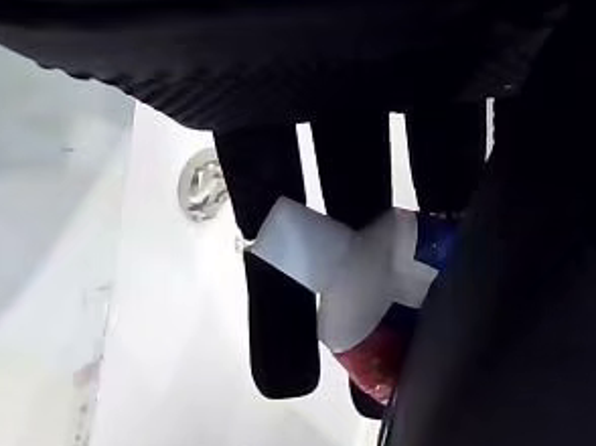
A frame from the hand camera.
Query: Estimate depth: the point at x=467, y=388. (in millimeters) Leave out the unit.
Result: 61
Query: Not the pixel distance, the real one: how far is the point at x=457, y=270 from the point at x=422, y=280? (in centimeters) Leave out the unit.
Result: 3.8
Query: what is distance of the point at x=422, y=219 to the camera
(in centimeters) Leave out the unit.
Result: 11.2
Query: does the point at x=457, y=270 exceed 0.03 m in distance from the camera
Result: Yes.
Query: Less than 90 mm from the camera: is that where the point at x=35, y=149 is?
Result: No.
